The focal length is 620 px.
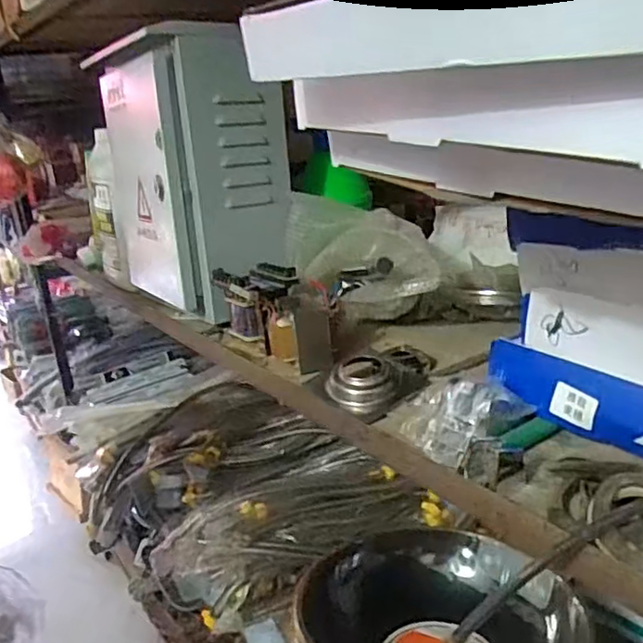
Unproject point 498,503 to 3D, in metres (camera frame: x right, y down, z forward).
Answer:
(0.128, 0.132, 0.451)

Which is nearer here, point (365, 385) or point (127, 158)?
point (365, 385)

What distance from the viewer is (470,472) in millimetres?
486

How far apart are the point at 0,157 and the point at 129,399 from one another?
2.424ft

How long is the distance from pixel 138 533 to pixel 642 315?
1.80 m

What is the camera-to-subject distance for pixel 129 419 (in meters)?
1.69

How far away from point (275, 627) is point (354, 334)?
0.52m

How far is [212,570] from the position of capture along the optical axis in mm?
1056

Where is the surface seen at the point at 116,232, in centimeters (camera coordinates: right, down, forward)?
(-36.3, -15.8, 110.1)

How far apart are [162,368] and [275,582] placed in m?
1.07

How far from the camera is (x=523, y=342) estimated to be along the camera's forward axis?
0.59 metres

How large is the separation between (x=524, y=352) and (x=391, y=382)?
0.428 ft

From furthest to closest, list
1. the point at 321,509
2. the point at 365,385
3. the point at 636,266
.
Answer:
the point at 321,509
the point at 365,385
the point at 636,266

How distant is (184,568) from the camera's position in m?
1.06

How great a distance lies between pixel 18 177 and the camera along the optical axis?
156.1cm

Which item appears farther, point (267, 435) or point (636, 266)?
point (267, 435)

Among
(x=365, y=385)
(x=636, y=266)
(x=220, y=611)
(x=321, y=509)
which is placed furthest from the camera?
(x=321, y=509)

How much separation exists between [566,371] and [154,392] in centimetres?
150.8

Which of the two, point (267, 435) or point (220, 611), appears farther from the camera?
point (267, 435)

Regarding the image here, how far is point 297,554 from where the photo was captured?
1.09m

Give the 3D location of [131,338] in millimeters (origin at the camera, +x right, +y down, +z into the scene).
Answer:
(-706, 64, 2309)

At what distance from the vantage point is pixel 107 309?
261.4cm

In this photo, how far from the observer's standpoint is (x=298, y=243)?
826 mm
